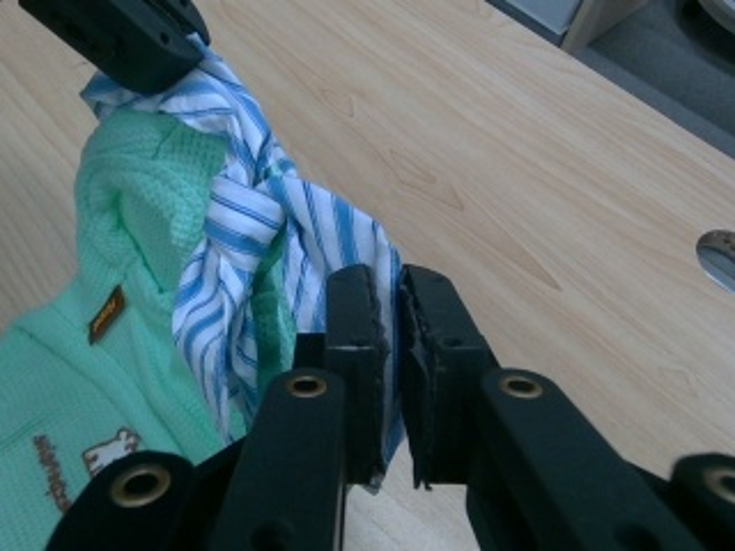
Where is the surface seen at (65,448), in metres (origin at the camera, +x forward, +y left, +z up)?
(0.200, 0.126, -0.072)

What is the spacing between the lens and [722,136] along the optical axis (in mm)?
1239

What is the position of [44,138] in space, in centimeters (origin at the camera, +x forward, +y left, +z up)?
(29.0, 19.5, 8.3)

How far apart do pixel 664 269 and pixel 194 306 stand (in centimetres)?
28.6

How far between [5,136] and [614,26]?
160.7 centimetres

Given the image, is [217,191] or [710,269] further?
[710,269]

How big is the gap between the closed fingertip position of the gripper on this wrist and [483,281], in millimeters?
176

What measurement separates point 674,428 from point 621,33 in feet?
4.959

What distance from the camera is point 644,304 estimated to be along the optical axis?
0.933ft

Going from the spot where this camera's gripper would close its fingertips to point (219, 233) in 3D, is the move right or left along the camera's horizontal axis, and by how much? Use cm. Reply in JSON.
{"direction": "left", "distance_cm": 3.5}

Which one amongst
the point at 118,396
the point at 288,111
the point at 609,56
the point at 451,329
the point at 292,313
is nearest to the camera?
the point at 451,329

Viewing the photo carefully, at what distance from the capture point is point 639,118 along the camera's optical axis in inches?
14.48

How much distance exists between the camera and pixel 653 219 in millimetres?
319

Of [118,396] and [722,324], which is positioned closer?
[118,396]

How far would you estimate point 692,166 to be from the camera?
34.7 cm

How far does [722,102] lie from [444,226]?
139.3 centimetres

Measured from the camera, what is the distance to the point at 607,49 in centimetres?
138.4

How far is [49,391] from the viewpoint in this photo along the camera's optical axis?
21.2cm

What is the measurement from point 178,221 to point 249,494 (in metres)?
0.106

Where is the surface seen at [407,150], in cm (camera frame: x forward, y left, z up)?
(32.3, -2.5, 8.0)

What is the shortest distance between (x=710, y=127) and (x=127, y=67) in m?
1.471

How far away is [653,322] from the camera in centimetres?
27.9

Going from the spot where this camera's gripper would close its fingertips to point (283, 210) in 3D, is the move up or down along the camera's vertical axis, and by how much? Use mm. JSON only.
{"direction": "up", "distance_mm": 21}

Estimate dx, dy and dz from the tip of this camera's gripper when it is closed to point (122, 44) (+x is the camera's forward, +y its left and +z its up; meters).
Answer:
(0.015, 0.067, 0.067)

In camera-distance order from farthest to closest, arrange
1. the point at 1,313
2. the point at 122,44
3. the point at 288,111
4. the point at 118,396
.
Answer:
the point at 288,111 → the point at 1,313 → the point at 118,396 → the point at 122,44

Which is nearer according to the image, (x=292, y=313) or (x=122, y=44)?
(x=292, y=313)

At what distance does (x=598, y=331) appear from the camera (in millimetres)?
271
